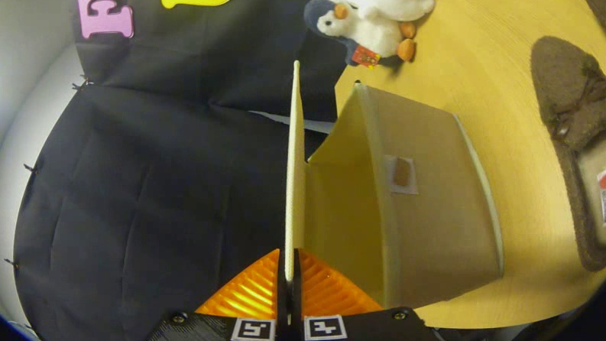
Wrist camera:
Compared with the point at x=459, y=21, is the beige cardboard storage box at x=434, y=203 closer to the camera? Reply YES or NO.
YES
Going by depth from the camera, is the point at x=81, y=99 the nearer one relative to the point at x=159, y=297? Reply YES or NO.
NO
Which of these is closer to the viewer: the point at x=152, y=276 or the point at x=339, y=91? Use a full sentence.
When the point at x=152, y=276 and the point at x=339, y=91 are compared by distance to the camera, the closer is the point at x=152, y=276.
